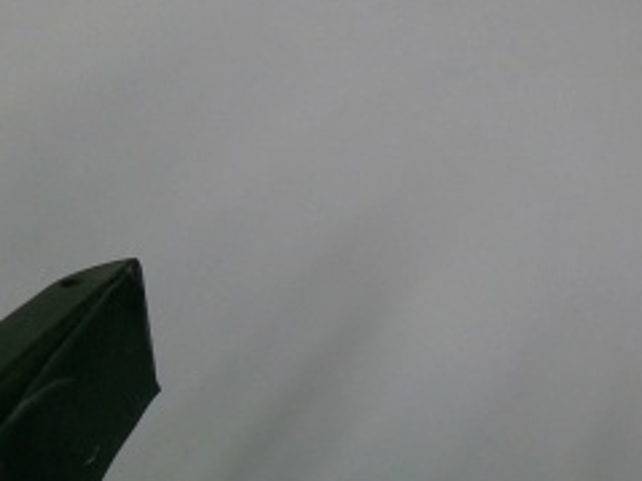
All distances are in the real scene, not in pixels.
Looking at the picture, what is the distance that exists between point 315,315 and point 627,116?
0.492ft

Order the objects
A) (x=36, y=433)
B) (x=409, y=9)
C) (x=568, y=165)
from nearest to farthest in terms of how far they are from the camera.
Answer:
1. (x=36, y=433)
2. (x=568, y=165)
3. (x=409, y=9)

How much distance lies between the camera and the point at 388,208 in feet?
0.651

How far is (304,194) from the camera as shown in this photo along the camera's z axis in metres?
0.198

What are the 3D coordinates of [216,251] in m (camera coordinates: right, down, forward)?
(-0.032, 0.003, 0.188)

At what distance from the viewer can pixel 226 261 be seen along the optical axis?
18.6cm

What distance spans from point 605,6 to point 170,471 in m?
0.251

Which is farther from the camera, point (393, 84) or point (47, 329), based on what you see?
point (393, 84)

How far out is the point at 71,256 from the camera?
0.184 m

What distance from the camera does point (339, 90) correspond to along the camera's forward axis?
0.217 metres

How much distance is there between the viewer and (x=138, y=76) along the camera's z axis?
0.698ft

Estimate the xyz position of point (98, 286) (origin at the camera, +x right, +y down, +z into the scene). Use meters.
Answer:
(-0.030, 0.006, 0.082)

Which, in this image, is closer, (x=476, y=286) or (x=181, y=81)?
(x=476, y=286)

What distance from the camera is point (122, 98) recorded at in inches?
8.20

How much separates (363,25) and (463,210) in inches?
3.45

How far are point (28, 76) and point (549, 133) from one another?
0.619ft

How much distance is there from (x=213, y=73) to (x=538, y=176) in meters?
0.124

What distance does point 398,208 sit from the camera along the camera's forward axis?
0.652 ft

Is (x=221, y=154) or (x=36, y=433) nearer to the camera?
(x=36, y=433)

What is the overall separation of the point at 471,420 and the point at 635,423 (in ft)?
0.175

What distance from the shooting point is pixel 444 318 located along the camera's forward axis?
7.22 inches

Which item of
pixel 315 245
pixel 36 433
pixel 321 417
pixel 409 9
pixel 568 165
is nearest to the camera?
pixel 36 433

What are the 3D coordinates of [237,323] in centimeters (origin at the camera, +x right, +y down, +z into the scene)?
(-2.5, 2.5, 17.9)
